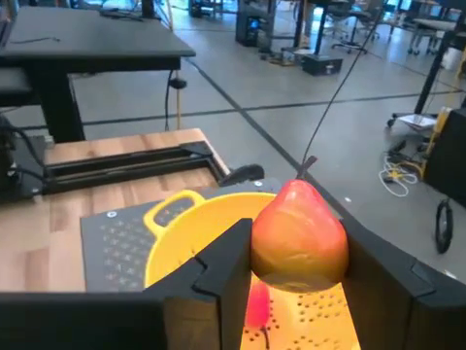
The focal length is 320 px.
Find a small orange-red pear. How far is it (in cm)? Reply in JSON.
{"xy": [300, 252], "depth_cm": 9.0}
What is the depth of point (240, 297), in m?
0.080
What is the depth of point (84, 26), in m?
0.998
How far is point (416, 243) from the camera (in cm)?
183.0
